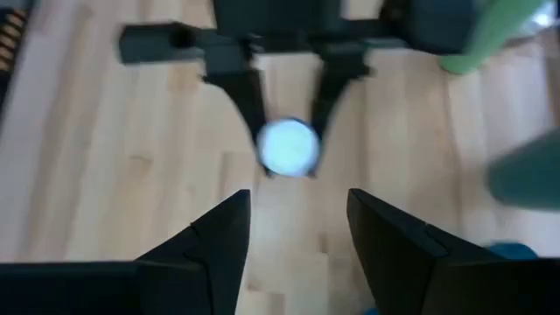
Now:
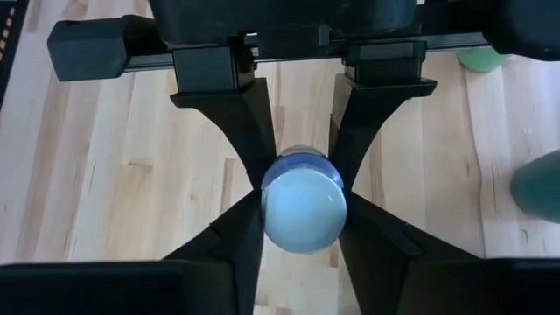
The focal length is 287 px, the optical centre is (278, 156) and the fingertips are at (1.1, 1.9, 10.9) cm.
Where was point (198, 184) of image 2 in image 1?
[195, 176]
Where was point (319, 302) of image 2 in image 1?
[310, 286]
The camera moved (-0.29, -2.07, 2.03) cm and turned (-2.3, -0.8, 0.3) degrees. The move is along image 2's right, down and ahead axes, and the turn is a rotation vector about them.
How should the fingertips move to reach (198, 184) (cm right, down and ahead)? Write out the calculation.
In image 1: (195, 176)
Lens distortion: small
With the camera's turn undone = (195, 176) rotated by (2.3, 0.8, -0.3) degrees = (200, 165)
Shift in y = 165 − 184 = -19 px
Pixels from centre = 165 − 156 = 9 px
Depth = (focal length × move down − pixels from centre × move ahead) ÷ shift = (287 × (-2.07) − 9 × 2.03) ÷ (-19) = (-594.09 − 18.27) ÷ (-19) = -612.36 ÷ (-19) = 32.2 cm
Right of the camera = (x − centre x) × depth ÷ focal length = (198 − 278) × 32.2 ÷ 287 = -9.0 cm
Down from the camera = (y − centre y) × depth ÷ focal length = (184 − 156) × 32.2 ÷ 287 = 3.1 cm
From the fingertips = (right, down, depth) − fingertips = (-9.0, 3.1, 32.2) − (1.1, 1.9, 10.9) = (-10.1, 1.2, 21.3) cm
Between the fingers? no
